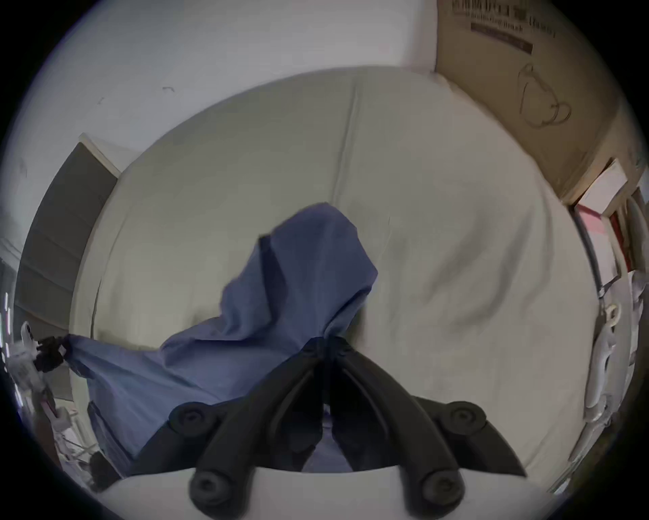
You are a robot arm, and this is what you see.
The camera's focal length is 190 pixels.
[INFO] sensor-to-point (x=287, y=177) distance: 199 mm
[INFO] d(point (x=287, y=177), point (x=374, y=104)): 219 mm
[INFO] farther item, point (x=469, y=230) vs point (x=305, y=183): point (x=305, y=183)
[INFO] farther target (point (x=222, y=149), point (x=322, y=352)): point (x=222, y=149)
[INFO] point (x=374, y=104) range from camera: 248 mm
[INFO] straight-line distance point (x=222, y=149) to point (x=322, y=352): 340 mm
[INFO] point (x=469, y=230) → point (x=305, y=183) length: 170 mm
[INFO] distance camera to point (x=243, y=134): 271 mm
